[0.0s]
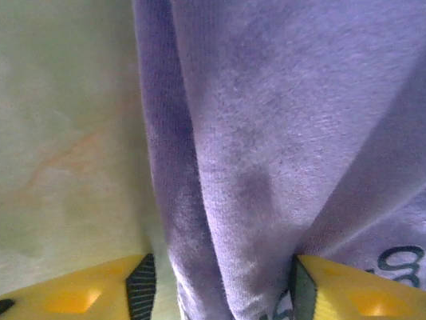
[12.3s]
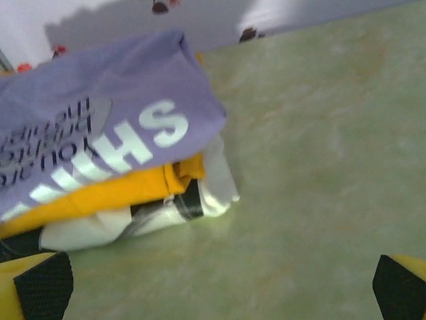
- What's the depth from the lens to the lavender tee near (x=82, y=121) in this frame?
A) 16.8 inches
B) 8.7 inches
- B) 8.7 inches
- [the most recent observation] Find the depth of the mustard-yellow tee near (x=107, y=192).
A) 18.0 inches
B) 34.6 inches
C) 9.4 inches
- C) 9.4 inches
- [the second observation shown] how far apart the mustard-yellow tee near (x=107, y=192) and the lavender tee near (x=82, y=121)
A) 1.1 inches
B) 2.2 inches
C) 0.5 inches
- B) 2.2 inches
